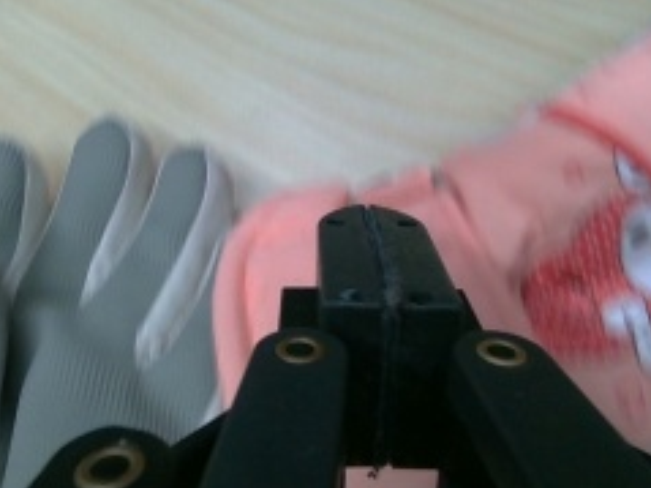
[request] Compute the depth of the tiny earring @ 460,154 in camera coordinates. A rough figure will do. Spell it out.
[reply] Not found
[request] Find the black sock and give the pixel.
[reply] No black sock in this image
